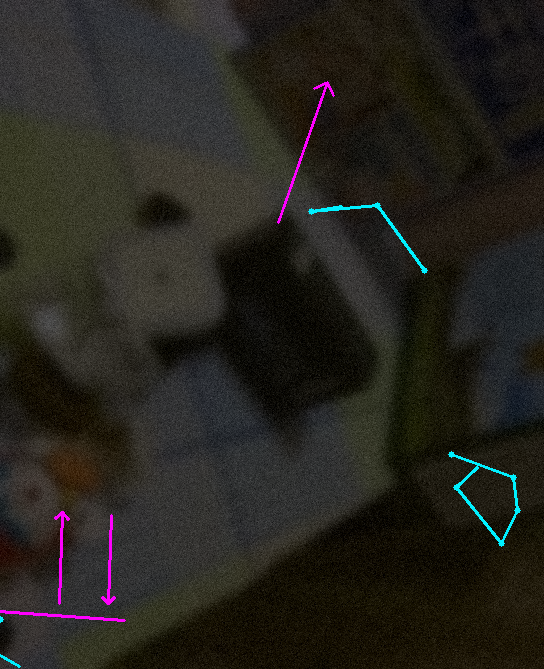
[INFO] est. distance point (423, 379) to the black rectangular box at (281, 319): 10.5 inches.
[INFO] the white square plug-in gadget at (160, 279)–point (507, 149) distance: 15.7 inches.
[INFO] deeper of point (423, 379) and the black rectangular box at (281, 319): Point (423, 379).
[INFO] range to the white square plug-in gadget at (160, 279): 16.9 inches.
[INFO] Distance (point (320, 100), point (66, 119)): 11.9 inches.
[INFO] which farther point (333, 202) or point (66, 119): Point (333, 202).
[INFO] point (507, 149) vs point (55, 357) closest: Point (55, 357).
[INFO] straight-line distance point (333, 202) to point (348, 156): 2.1 inches.
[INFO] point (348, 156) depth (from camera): 28.4 inches.
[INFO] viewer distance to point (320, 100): 27.4 inches.
